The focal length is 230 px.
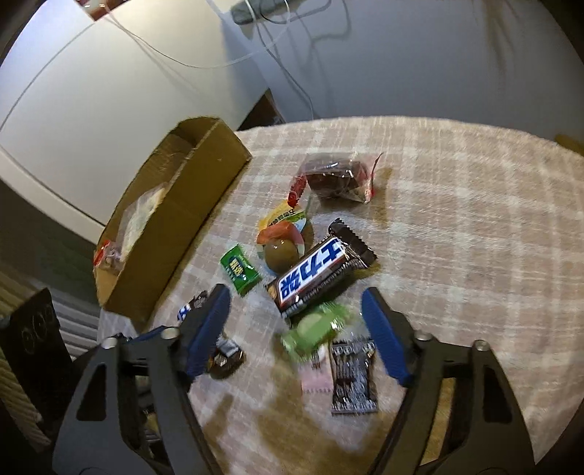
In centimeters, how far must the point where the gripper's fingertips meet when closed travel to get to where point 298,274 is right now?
1.9

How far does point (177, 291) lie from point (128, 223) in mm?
126

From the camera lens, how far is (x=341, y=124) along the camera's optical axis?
0.223 m

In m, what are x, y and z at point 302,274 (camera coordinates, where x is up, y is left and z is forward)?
(-0.028, -0.006, 0.145)

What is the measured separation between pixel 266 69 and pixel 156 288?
0.698 metres

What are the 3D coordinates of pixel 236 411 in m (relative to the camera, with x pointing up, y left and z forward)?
(-0.141, 0.045, 0.130)

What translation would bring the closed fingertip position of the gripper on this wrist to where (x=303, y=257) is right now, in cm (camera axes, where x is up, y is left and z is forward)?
(1.9, -0.6, 2.4)

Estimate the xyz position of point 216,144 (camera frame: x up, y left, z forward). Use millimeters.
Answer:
(92, 82, 216)

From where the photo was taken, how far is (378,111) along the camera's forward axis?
0.590 metres

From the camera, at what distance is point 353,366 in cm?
11.6

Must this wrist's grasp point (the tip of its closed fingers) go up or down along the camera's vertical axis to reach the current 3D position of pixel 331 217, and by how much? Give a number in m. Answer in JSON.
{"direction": "up", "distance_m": 0.048}

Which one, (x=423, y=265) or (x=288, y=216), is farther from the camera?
(x=288, y=216)

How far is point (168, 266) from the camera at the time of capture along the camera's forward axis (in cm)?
22.5

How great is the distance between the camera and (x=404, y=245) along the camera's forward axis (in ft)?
0.471

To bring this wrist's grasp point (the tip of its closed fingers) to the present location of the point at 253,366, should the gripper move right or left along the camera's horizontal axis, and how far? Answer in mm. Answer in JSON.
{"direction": "left", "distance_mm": 31}

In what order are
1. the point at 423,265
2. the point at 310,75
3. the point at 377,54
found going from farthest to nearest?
the point at 310,75
the point at 377,54
the point at 423,265

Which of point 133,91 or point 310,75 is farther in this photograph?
point 310,75

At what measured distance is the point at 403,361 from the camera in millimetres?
62

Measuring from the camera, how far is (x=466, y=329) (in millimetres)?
100

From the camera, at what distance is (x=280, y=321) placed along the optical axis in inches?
6.16

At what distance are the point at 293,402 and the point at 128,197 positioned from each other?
362 millimetres

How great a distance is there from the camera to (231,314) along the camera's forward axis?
17.8 cm

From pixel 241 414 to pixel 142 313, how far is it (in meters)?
0.168

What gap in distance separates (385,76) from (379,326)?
2.078 feet

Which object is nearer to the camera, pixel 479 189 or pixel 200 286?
pixel 479 189

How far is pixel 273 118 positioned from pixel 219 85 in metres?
0.287

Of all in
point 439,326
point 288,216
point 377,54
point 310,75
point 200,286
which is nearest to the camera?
point 439,326
